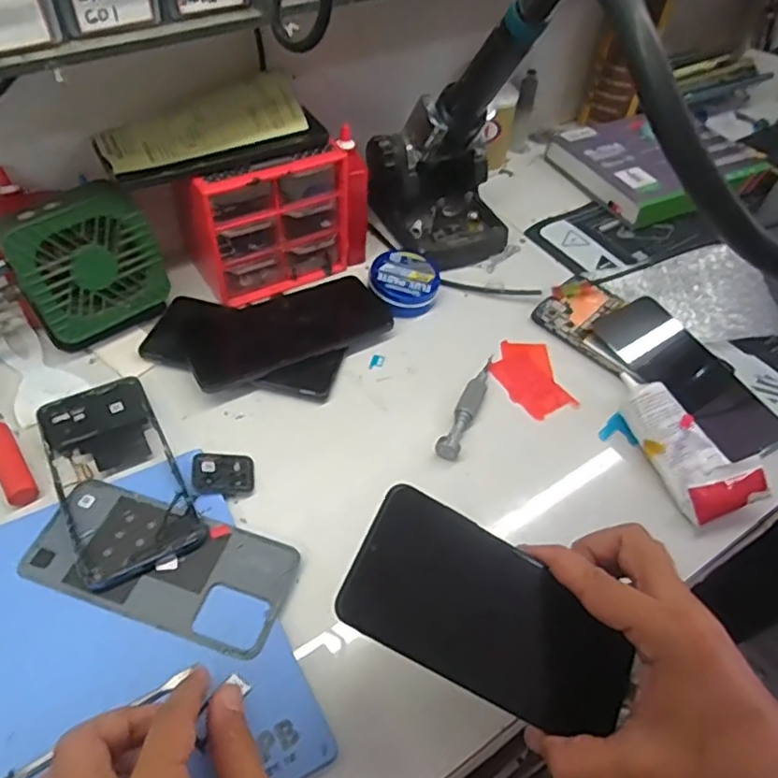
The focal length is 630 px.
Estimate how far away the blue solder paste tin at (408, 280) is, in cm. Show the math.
Edges: (368, 283), (440, 283)
Physical span across the view ~ 6.5 cm
Apparent span = 440 - 368 = 72 px
Depth = focal length * physical span / apparent span = 630 * 6.5 / 72 = 56.9 cm
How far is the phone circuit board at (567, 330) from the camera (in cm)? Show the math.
Edges: (533, 310), (622, 305)
Physical span across the view ~ 8.0 cm
Apparent span = sqrt((622 - 533)**2 + (310 - 305)**2) = 89 px
Depth = focal length * physical span / apparent span = 630 * 8.0 / 89 = 56.6 cm
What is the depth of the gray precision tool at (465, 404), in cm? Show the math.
Edges: (490, 356), (443, 459)
Physical span across the view ~ 8.8 cm
Apparent span = sqrt((490 - 443)**2 + (459 - 356)**2) = 113 px
Depth = focal length * physical span / apparent span = 630 * 8.8 / 113 = 49.1 cm
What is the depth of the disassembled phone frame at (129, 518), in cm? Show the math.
Edges: (67, 396), (150, 571)
Physical span across the view ~ 13.4 cm
Apparent span = sqrt((150 - 67)**2 + (571 - 396)**2) = 194 px
Depth = focal length * physical span / apparent span = 630 * 13.4 / 194 = 43.5 cm
